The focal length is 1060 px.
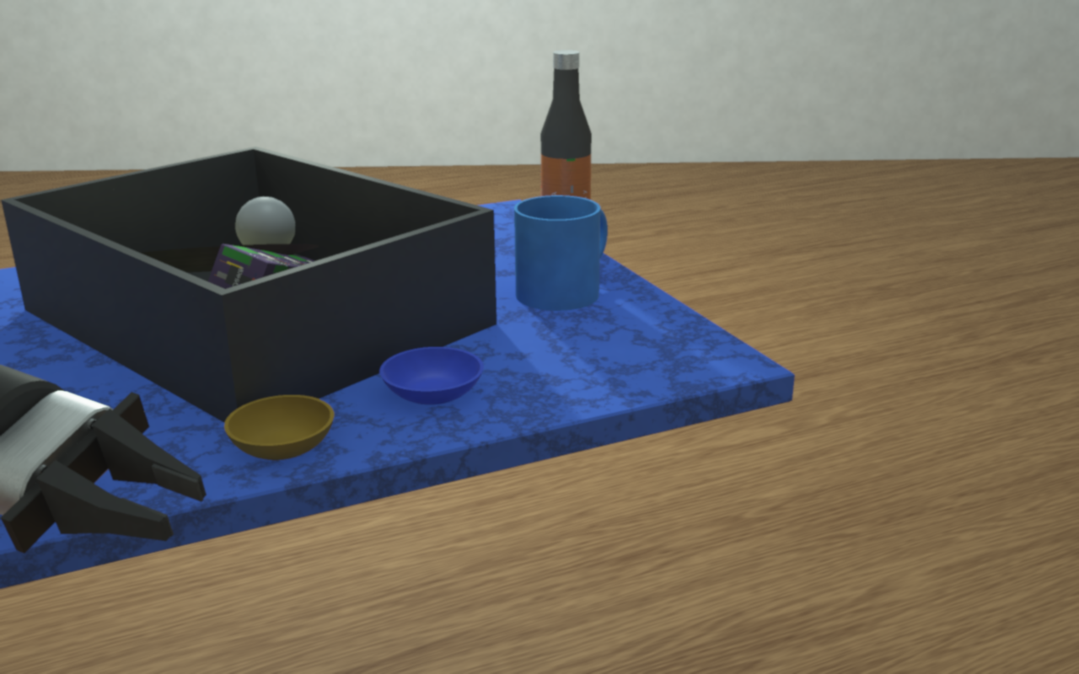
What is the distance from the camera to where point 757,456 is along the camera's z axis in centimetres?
204.2

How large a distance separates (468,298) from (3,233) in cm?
286.4

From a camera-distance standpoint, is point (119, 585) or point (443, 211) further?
point (119, 585)

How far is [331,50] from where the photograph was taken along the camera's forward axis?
392.9cm

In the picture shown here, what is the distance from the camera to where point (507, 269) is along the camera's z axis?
1.215 m

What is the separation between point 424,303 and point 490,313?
9.3cm

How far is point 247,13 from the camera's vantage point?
3.867 meters

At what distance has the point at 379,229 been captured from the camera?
1135mm

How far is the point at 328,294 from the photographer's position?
89.3 cm

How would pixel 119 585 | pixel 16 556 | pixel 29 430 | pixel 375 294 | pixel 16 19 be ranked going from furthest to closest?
pixel 16 19
pixel 119 585
pixel 375 294
pixel 16 556
pixel 29 430

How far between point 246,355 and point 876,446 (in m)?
1.531

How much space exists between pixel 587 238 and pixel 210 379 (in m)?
0.406

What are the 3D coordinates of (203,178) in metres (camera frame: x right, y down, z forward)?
(-0.386, -0.183, 1.214)

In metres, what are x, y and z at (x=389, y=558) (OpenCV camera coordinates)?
(-0.247, 0.367, 1.743)

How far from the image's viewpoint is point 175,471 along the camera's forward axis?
1.696ft

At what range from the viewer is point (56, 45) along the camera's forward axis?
389.7cm

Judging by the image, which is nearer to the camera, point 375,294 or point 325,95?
point 375,294
